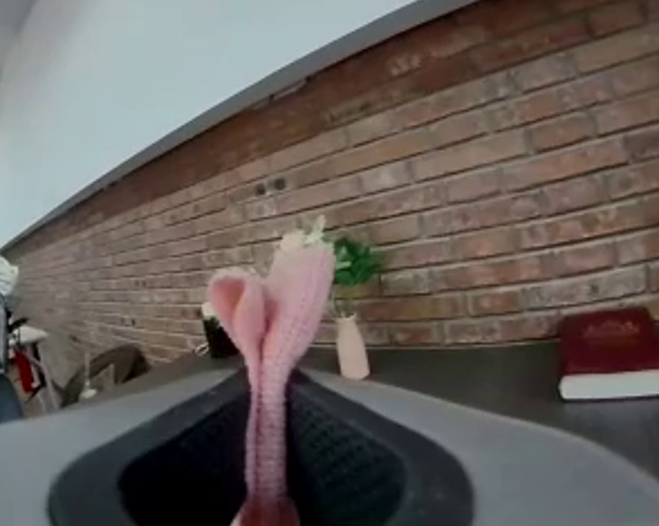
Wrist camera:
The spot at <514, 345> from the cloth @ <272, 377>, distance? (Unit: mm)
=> 692 mm
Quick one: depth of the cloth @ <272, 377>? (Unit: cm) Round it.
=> 11 cm
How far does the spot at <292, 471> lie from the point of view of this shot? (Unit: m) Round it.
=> 0.10 m
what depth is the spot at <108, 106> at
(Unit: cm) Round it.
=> 100 cm
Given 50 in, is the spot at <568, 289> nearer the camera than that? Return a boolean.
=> true
